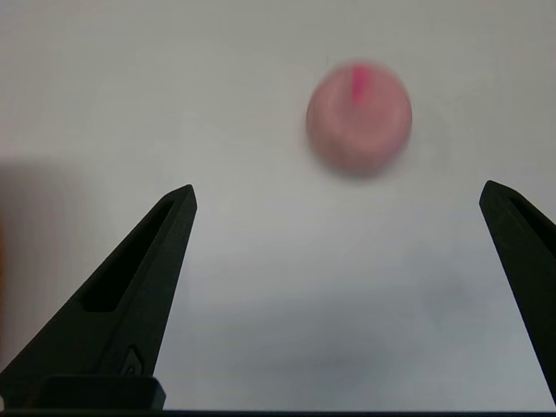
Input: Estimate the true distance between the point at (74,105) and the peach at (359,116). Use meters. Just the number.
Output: 0.181
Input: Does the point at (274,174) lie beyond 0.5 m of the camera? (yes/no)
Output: no
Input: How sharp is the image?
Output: The pink object and the surface look blurry, while the gripper fingers are fairly sharp.
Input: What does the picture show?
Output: A round pink object with a brighter pink mark sits on a pale surface, seen between the two dark fingers of a gripper.
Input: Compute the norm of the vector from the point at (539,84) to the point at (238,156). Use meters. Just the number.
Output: 0.231
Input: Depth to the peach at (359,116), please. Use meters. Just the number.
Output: 0.207
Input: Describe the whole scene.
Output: A camera looks at a plain, pale surface with one round pink object on it, in the upper part of the view and right of centre. Two black gripper fingers reach in from the left and right sides. A sliver of something orange shows at the left edge, with a soft shadow beside it.
